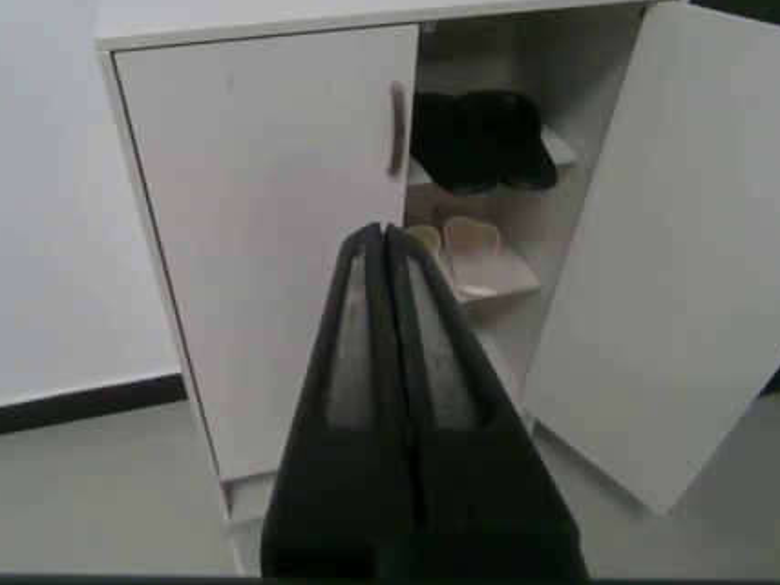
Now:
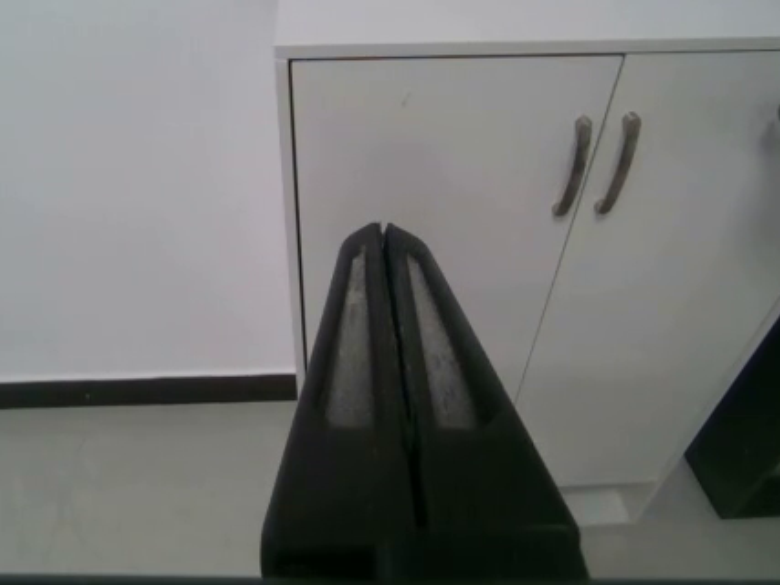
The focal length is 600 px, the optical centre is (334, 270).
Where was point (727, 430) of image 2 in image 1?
hidden
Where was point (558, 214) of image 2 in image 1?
[391, 174]
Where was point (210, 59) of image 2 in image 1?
[52, 65]
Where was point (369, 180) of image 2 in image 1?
[210, 161]
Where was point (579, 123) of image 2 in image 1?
[393, 89]
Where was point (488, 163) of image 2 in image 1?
[319, 134]
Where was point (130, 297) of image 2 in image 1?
[7, 317]
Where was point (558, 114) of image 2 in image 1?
[371, 83]
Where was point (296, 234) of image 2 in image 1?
[150, 221]
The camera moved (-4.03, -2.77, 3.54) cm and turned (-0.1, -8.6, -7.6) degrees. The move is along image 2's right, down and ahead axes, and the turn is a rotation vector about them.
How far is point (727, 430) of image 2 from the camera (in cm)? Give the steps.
Match in image 1: hidden, so can't triangulate
Depth by eye ~ 83.0 cm
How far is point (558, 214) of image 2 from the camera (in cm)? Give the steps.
Match in image 1: (391, 174)
Lens distortion: small
Corrected for the turn = (391, 174) rotated by (0.1, 8.6, 7.6) degrees = (496, 185)
Shift in x = 496 - 558 = -62 px
Pixels from centre = 496 - 334 = 162 px
Depth = (focal length * move right - pixels from centre * move ahead) / shift = (600 * (-4.03) - 162 * 3.54) / (-62) = (-2418 - 573.48) / (-62) = -2991.48 / (-62) = 48.2 cm
